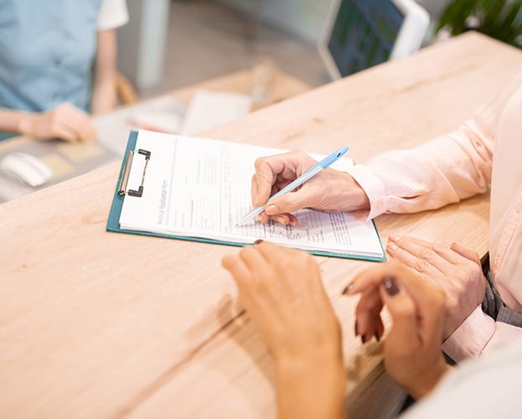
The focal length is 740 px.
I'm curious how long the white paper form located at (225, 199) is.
Along its longest axis, the white paper form located at (225, 199) measures 10.9 inches.
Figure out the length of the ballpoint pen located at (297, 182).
Physically, the ballpoint pen located at (297, 182) is about 5.6 inches in length.
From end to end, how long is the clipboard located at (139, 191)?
The physical length of the clipboard located at (139, 191) comes to roughly 11.5 inches.
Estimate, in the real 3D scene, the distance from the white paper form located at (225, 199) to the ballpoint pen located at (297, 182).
The straight-line distance between the white paper form located at (225, 199) and the ballpoint pen located at (297, 182) is 3.2 inches.
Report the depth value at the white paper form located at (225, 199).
In this image, the depth of the white paper form located at (225, 199) is roughly 31.4 inches.
